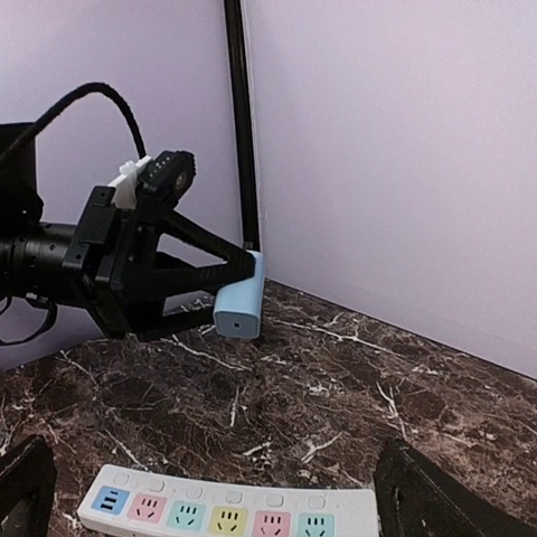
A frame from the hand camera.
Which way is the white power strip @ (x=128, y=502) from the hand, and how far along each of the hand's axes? Left: 9.1 cm, down: 27.5 cm and forward: 14.0 cm.
